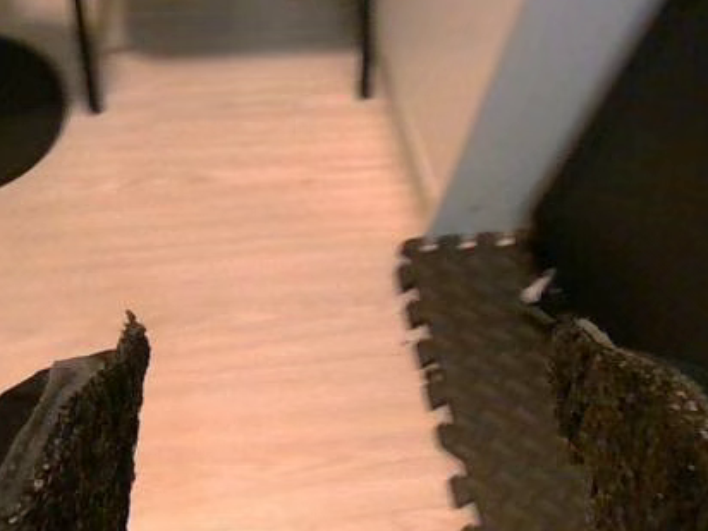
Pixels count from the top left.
camera depth of the foam mat at (514, 437): 82.7 centimetres
Euclidean distance pixel (162, 117) to the foam mat at (514, 437): 66.6 centimetres
measured depth of pixel (579, 378): 10.0 centimetres
pixel (542, 23) depth estimate: 65.5 centimetres
Euclidean distance pixel (248, 528) to pixel (131, 332): 69.3 centimetres
